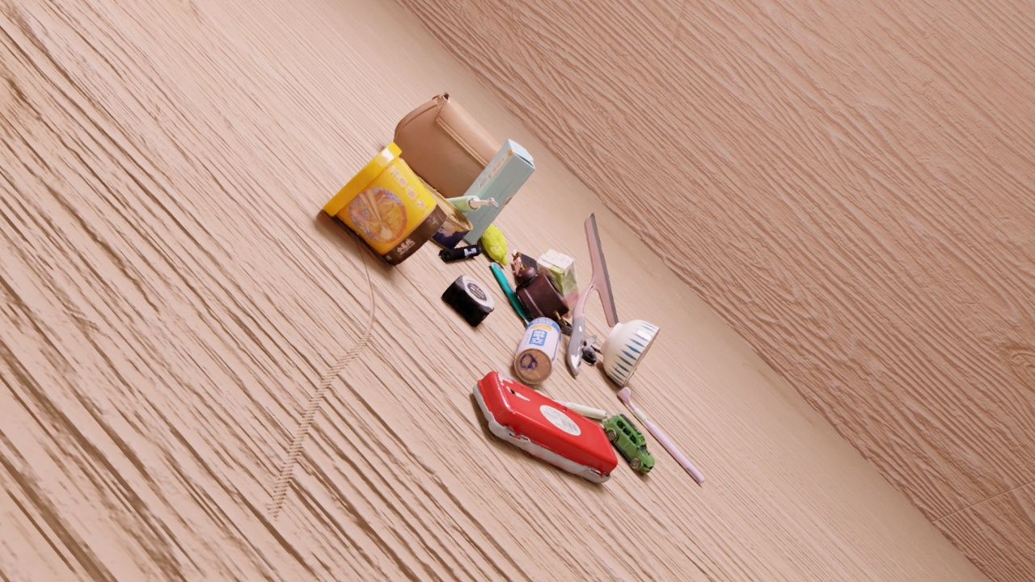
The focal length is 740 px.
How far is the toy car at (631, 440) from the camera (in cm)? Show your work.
Edges: (606, 418), (650, 471)
Real span across the line of sight ≈ 9.4 cm
Span in the image = √((650 − 606)² + (471 − 418)²) = 69 px
Depth = focal length × real span / span in the image = 740 × 9.4 / 69 = 100.8 cm
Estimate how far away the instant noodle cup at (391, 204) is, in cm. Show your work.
Edges: (328, 215), (399, 147)
Real span across the line of sight ≈ 12.2 cm
Span in the image = √((399 − 328)² + (215 − 147)²) = 98 px
Depth = focal length × real span / span in the image = 740 × 12.2 / 98 = 92.1 cm
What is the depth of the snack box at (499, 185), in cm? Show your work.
Edges: (531, 156), (463, 239)
Real span across the line of sight ≈ 18.1 cm
Span in the image = √((531 − 463)² + (239 − 156)²) = 107 px
Depth = focal length × real span / span in the image = 740 × 18.1 / 107 = 125.2 cm
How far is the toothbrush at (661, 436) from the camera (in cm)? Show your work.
Edges: (620, 389), (701, 484)
Real span across the line of sight ≈ 19.8 cm
Span in the image = √((701 − 620)² + (484 − 389)²) = 125 px
Depth = focal length × real span / span in the image = 740 × 19.8 / 125 = 117.2 cm
